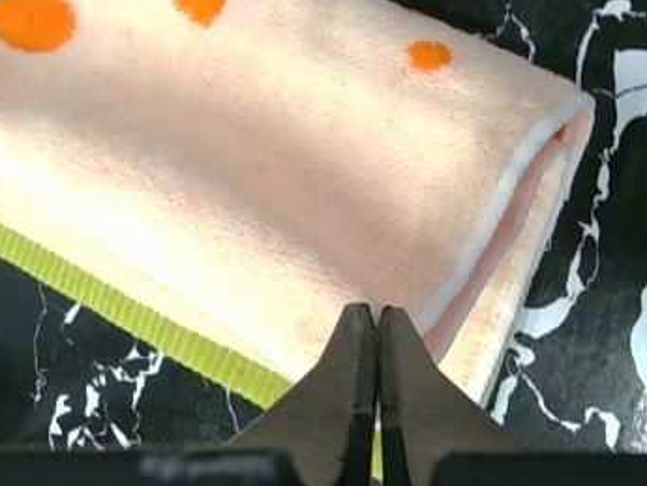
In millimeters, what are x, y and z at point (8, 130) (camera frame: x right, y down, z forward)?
(-84, -30, 203)

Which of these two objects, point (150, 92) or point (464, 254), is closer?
point (464, 254)

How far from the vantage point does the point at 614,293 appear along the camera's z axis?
0.199 metres

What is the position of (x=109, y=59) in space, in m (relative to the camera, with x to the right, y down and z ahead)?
(-0.063, -0.055, 0.223)

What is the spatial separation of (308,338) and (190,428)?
14.9 cm

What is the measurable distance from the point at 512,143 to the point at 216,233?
70mm

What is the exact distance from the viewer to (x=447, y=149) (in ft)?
0.562

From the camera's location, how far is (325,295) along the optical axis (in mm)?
156

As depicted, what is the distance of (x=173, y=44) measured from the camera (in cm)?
21.6

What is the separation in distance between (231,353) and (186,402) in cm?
3.3

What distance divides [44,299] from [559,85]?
0.231 meters

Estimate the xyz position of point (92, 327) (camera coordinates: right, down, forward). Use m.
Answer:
(-0.092, 0.034, 0.303)

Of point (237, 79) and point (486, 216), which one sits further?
point (237, 79)

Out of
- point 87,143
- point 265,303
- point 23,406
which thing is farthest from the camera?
point 23,406

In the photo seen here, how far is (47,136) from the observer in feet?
0.652

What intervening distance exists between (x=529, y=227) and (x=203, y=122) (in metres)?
0.093

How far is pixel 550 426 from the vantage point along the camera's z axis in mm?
215

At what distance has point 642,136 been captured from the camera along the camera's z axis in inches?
7.38

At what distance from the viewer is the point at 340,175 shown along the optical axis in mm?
182

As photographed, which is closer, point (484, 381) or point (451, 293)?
point (451, 293)

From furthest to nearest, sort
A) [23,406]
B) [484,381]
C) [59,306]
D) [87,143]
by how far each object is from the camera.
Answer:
[23,406]
[59,306]
[484,381]
[87,143]

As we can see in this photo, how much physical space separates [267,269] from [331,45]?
6.6 centimetres

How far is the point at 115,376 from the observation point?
11.90 inches
